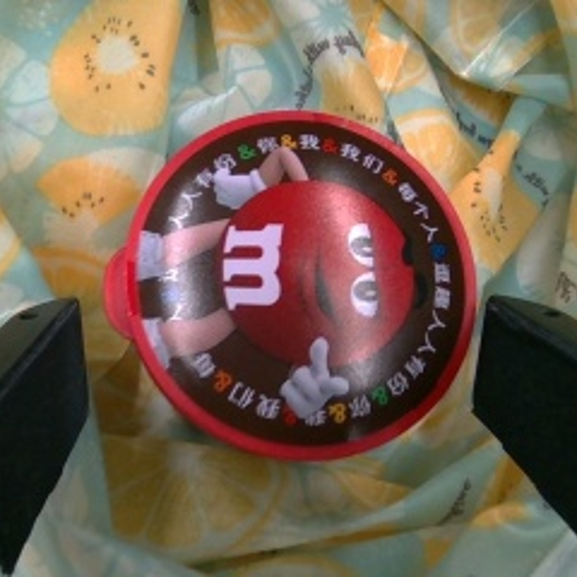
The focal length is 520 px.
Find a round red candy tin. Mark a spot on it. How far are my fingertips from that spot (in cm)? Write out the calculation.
Where the fingertips would meet: pixel (276, 318), depth ≈ 11.2 cm
Round red candy tin: pixel (289, 284), depth ≈ 8.7 cm
Ahead = object depth − fingertip depth = 8.7 − 11.2 = -2.5 cm
Right of the fingertips ≈ 0.0 cm
Down from the fingertips ≈ -0.7 cm
Total distance = √(ahead² + right² + down²) = √((-2.5)² + 0.0² + (-0.7)²) = 2.6 cm
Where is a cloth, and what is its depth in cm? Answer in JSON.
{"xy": [10, 109], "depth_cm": 15.6}
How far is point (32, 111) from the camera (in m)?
0.15
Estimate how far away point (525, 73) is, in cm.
16.8
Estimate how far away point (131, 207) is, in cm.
15.0
